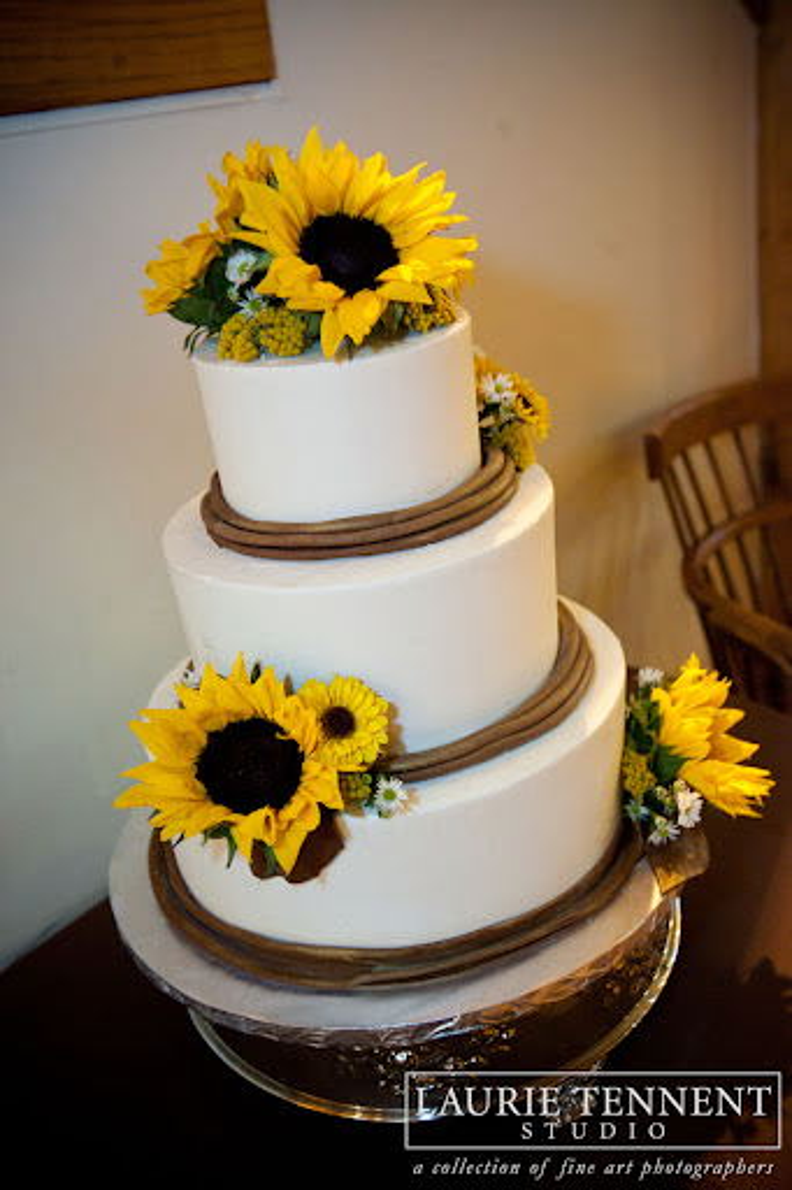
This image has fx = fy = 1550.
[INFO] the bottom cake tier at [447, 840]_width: 24.4 cm
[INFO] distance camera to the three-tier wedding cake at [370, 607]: 84.1 cm
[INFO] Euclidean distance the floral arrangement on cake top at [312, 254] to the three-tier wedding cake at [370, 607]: 19.0 cm
